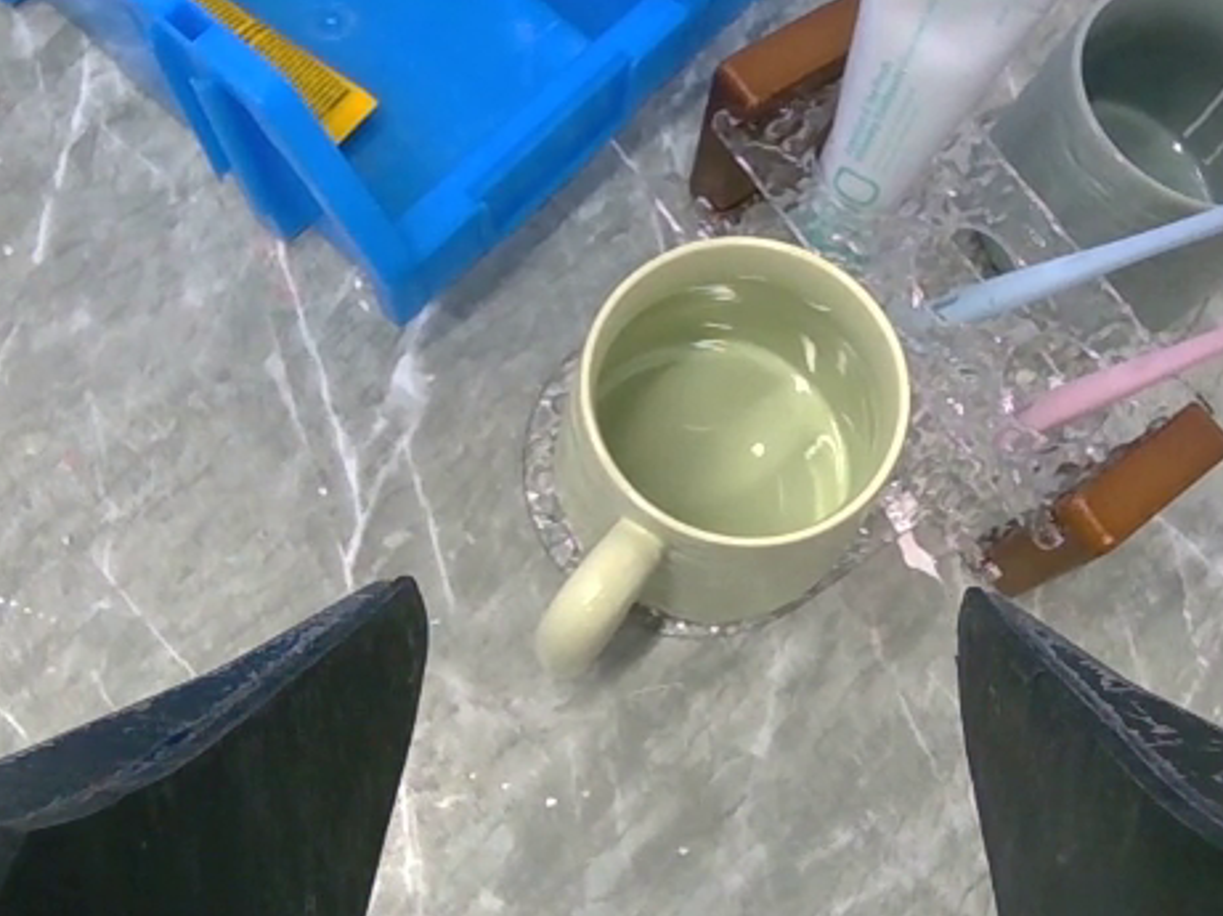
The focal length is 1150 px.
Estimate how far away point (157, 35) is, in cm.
29.9
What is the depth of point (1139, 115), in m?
0.451
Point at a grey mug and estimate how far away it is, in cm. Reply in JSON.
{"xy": [1187, 73], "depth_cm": 42.0}
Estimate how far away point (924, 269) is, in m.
0.366
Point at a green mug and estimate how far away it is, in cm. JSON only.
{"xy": [733, 431], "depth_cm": 39.6}
